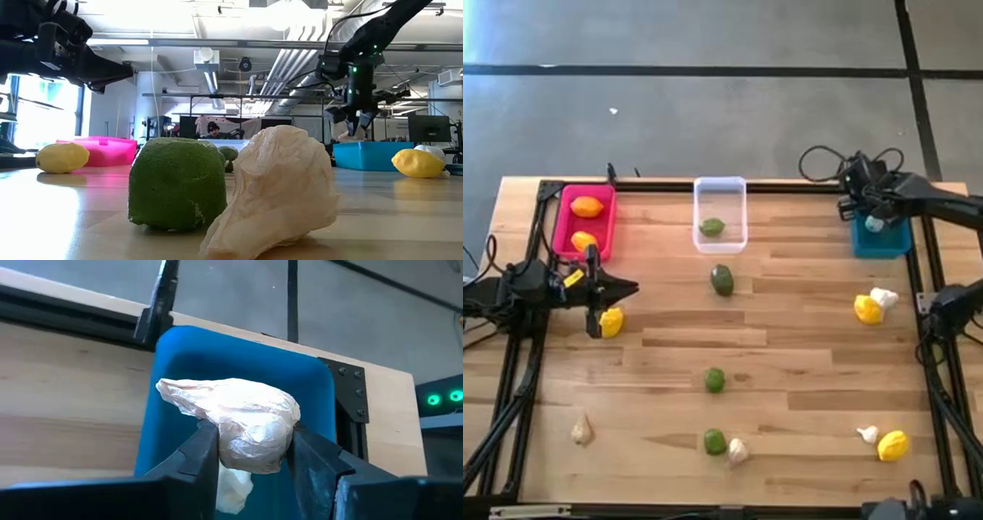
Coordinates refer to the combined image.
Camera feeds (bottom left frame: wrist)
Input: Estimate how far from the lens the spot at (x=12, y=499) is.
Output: 0.035 m
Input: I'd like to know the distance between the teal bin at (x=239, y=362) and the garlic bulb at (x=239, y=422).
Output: 0.095 m
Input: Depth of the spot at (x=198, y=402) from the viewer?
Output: 0.109 m
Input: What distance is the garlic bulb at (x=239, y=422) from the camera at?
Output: 0.097 m
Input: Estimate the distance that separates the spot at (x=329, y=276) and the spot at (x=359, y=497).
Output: 1.876 m
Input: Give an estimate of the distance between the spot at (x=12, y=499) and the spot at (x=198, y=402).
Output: 0.076 m
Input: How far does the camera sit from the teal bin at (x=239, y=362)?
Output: 0.185 m
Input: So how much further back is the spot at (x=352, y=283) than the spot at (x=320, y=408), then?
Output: 1.504 m
